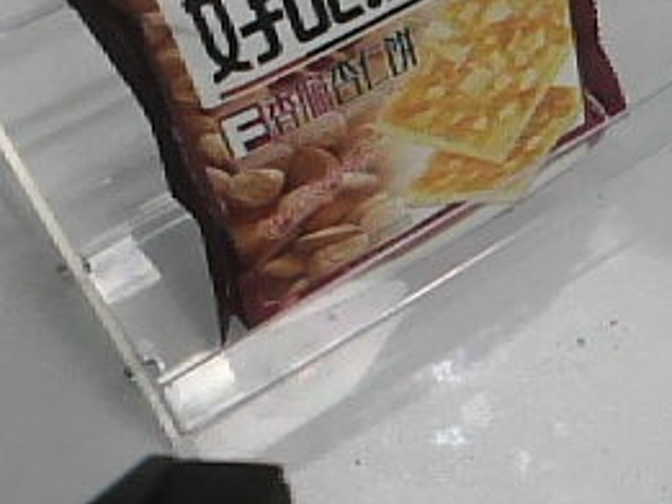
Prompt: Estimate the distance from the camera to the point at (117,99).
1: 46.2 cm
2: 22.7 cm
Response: 1: 46.2 cm

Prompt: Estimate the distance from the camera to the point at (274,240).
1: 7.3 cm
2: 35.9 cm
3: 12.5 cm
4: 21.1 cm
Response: 2: 35.9 cm

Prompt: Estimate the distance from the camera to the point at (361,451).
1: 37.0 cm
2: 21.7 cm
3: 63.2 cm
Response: 1: 37.0 cm

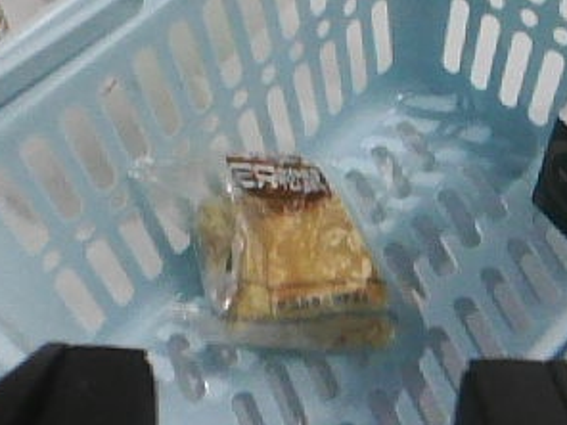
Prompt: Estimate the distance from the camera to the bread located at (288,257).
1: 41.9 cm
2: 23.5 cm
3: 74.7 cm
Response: 1: 41.9 cm

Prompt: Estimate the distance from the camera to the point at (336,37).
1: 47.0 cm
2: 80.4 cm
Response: 1: 47.0 cm

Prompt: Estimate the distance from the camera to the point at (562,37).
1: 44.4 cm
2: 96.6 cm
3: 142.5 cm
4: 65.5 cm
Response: 1: 44.4 cm

